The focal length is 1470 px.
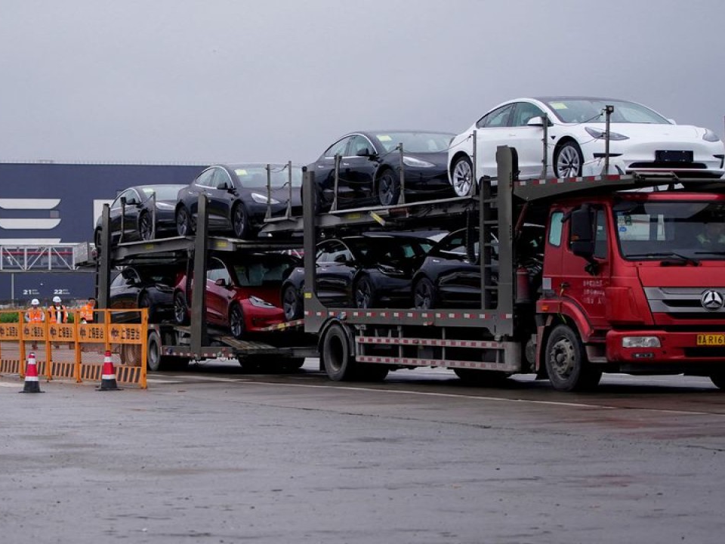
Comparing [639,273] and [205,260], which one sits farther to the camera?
[205,260]

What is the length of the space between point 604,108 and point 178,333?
11756 mm

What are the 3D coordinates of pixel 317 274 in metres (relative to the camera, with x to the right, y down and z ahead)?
(-0.70, 0.04, 23.01)

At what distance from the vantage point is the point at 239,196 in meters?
24.9

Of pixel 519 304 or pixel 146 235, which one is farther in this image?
pixel 146 235

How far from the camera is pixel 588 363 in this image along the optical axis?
57.5ft

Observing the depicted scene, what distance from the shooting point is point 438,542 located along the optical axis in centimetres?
720

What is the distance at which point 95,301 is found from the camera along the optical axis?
30.3 meters

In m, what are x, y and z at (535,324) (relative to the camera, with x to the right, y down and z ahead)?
(2.19, 0.66, 18.63)

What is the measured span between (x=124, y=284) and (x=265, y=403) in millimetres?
12460

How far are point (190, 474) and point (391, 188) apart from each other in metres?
11.1

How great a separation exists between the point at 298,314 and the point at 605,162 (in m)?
8.05

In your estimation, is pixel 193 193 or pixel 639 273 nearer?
pixel 639 273

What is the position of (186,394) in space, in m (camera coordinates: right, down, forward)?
(-2.37, 1.64, 19.79)

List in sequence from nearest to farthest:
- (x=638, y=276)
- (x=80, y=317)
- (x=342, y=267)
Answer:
(x=638, y=276), (x=342, y=267), (x=80, y=317)

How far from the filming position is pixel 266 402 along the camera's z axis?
701 inches

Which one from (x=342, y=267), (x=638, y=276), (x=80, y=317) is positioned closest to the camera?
(x=638, y=276)

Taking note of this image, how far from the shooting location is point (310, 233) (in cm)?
2272

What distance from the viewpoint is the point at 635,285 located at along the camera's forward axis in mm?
16925

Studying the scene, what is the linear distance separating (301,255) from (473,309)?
7586 mm

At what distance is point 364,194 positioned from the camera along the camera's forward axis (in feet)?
71.4

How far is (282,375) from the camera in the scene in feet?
85.4

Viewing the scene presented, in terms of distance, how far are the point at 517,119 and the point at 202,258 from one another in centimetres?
835
